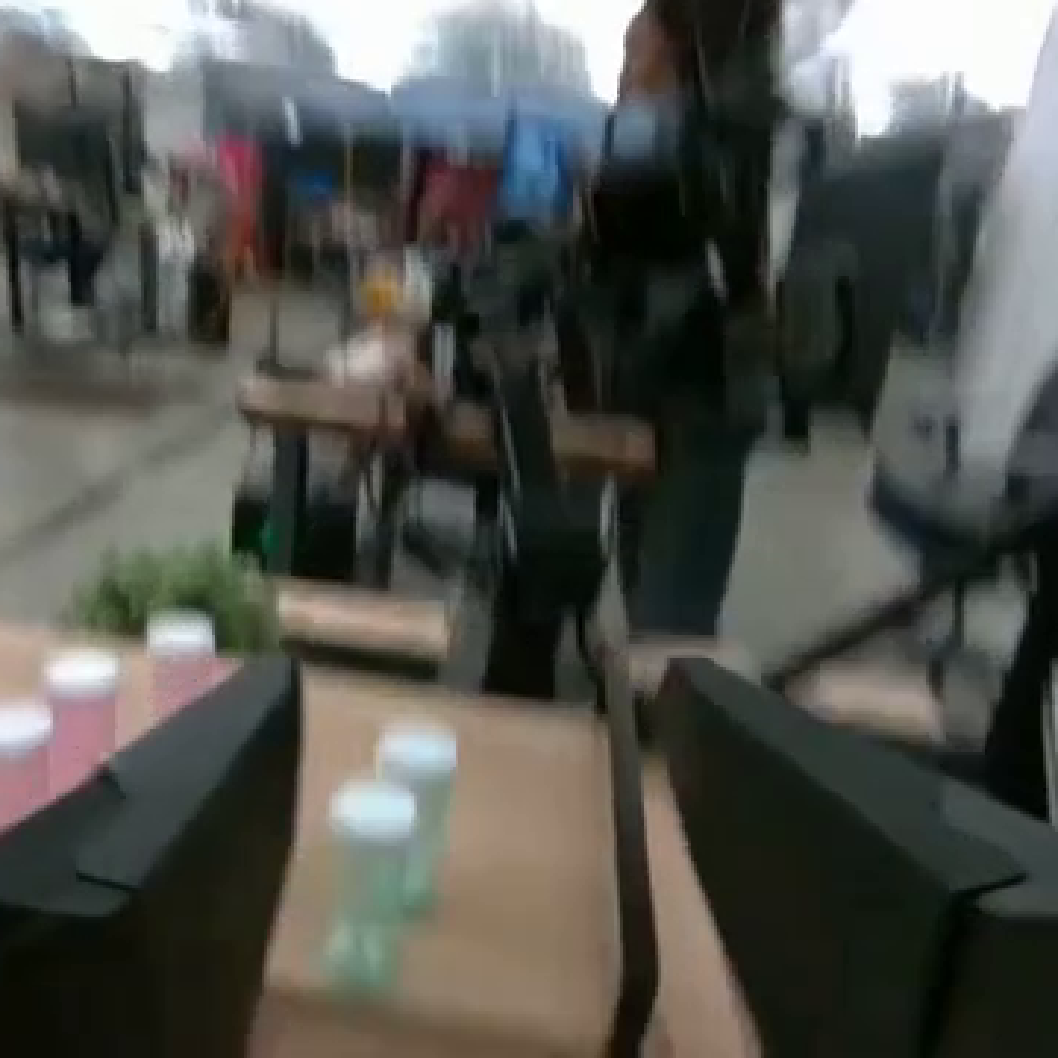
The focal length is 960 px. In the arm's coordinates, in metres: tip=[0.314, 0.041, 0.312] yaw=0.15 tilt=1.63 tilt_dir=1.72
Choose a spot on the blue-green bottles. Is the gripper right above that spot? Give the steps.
Blue-green bottles: pixel (386, 833)
Spot straight below the gripper: below the image
Error right in the image: about -0.008 m
Error up in the image: about 0.142 m
Image right, in the arm's axes = (cos(yaw), sin(yaw)) = (cos(0.15), sin(0.15)) = (0.989, 0.149)
Image up, in the arm's axes = (-sin(yaw), cos(yaw)) = (-0.149, 0.989)
Move = error right * image right + error up * image up = -0.008 * (0.989, 0.149) + 0.142 * (-0.149, 0.989) = (-0.029, 0.139) m
New position = tip + move = (0.314, 0.041) + (-0.029, 0.139) = (0.285, 0.180) m
Length of the move = sqrt((-0.029)^2 + 0.139^2) = 0.142 m
Lined up (within 0.02 m)? 0.142 >= 0.02, so no
